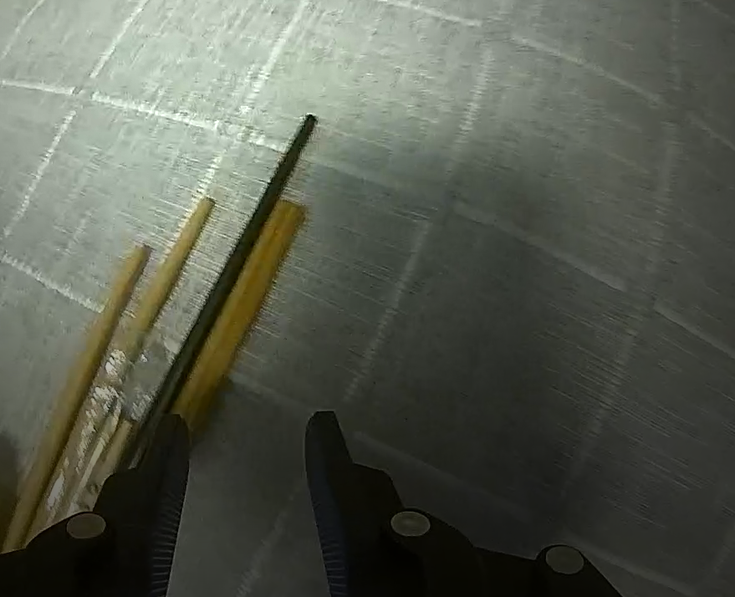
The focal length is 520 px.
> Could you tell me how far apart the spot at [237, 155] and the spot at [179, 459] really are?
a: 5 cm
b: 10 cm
b
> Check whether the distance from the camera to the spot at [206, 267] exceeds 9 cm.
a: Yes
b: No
a
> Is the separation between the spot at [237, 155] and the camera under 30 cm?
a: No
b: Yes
b
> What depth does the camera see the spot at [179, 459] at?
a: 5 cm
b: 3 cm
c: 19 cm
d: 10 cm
d
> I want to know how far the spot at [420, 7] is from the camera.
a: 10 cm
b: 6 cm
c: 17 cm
c
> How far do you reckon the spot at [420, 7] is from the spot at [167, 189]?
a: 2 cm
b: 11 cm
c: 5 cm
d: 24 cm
b
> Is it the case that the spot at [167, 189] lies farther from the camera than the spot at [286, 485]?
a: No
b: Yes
b
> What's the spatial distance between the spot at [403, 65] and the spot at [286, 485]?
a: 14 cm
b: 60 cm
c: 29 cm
a
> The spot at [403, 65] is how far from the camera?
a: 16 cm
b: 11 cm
a
